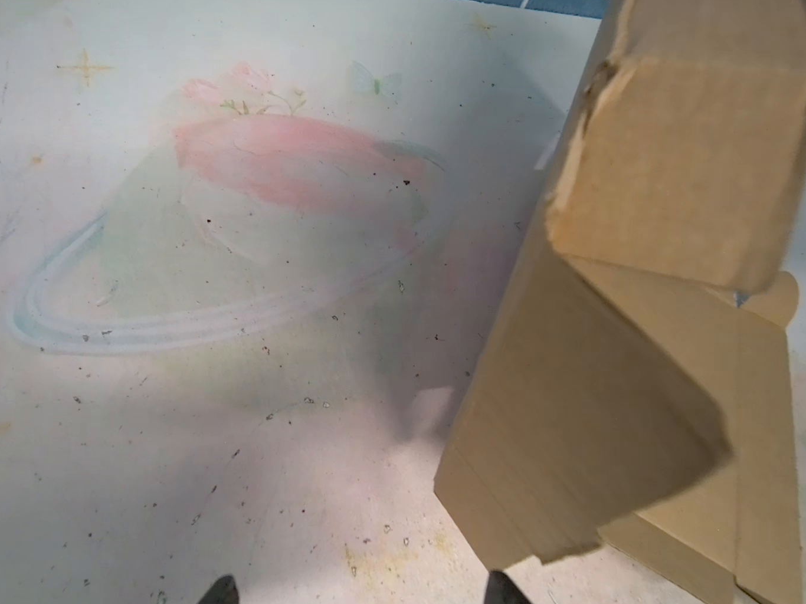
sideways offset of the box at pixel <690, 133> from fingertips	right: 0.054 m
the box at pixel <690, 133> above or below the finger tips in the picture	above
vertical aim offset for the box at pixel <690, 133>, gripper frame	up: 0.090 m
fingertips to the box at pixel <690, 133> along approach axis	0.011 m
